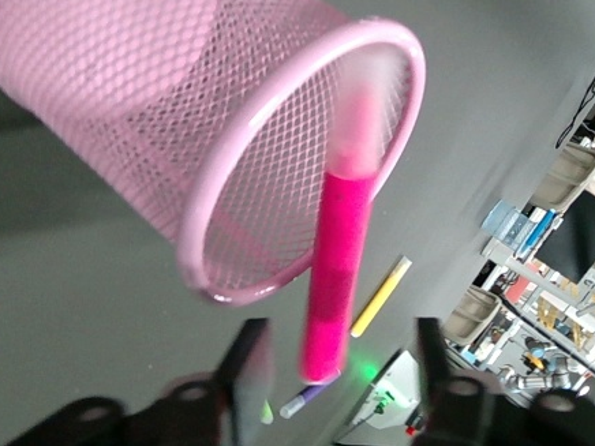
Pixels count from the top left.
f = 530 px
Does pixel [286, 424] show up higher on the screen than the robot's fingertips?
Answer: no
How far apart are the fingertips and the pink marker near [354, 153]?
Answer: approx 6.9 centimeters
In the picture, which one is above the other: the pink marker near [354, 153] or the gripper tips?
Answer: the pink marker near [354, 153]
